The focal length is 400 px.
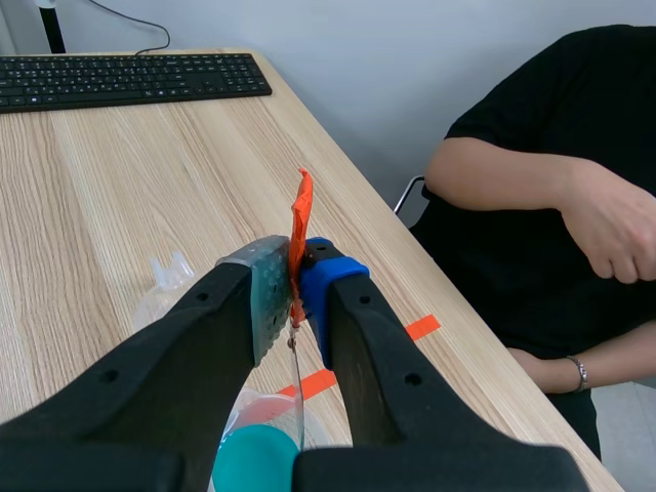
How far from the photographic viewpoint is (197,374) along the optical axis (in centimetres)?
8.0

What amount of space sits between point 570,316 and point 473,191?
278 mm

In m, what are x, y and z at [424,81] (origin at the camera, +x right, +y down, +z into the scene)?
(0.187, -0.334, 0.820)

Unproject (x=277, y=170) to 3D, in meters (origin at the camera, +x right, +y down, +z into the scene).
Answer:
(-0.087, -0.113, 0.619)

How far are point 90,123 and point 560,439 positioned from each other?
29.30 inches

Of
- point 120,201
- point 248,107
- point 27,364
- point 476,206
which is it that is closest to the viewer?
point 27,364

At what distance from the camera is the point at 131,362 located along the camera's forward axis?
0.218 ft

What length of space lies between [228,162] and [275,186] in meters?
0.08

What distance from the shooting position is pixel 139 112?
62.1 cm

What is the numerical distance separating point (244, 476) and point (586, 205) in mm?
438

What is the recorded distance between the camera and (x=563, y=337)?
65.3 cm

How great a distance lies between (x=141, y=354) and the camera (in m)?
0.07

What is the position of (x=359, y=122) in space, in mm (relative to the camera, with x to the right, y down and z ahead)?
(58, -275, 910)

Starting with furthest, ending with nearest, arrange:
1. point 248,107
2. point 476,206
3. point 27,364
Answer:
1. point 248,107
2. point 476,206
3. point 27,364

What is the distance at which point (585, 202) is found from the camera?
0.44 meters

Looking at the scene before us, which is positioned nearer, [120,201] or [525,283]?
[120,201]

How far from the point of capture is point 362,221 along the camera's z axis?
59.7cm

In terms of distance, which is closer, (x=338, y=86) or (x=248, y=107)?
(x=248, y=107)

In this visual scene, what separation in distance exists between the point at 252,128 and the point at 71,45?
555mm

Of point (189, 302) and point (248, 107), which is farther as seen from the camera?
point (248, 107)

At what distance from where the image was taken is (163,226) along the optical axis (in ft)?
1.65

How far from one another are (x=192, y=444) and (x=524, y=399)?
495 mm

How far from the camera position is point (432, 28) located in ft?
2.44
